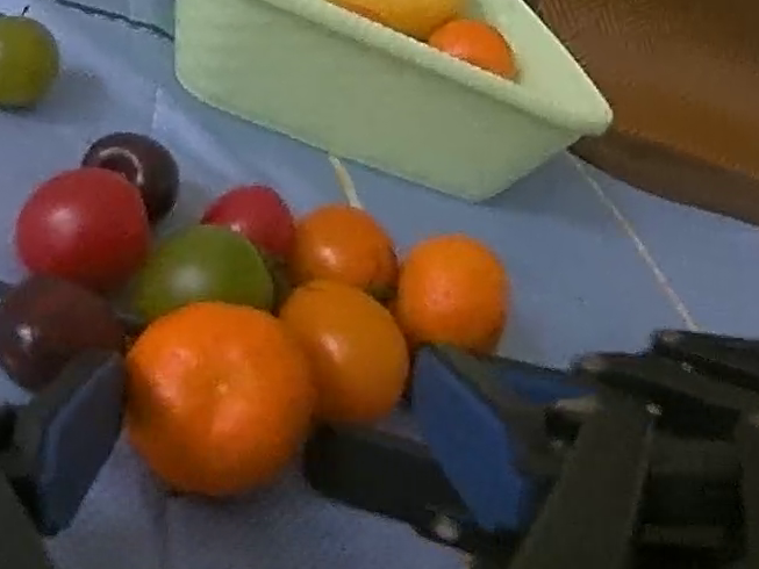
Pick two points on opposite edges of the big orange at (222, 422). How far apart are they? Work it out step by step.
Real size ≈ 3.8 cm
Edge pixels: (220, 302), (224, 497)
Apparent size = √((224 − 220)² + (497 − 302)²) = 195 px
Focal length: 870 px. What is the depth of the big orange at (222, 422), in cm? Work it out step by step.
Distance = focal length × real size ÷ apparent size = 870 × 3.8 ÷ 195 = 17.0 cm
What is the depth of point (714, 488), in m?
0.08
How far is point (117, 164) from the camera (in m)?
0.22
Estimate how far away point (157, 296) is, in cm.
19.1
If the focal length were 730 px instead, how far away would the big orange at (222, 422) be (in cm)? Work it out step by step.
Distance = focal length × real size ÷ apparent size = 730 × 3.8 ÷ 195 = 14.2 cm
